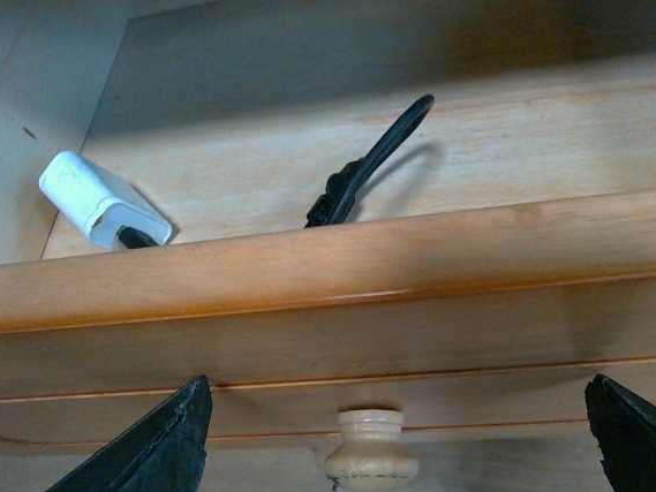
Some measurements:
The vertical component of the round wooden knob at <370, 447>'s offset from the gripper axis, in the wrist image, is 0.9 inches down.
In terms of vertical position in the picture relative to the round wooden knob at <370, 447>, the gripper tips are further up.
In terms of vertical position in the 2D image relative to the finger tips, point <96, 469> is further down.
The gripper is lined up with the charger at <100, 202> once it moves 4.6 inches left and 0.0 inches up.
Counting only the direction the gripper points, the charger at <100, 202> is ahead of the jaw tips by 4.4 inches.
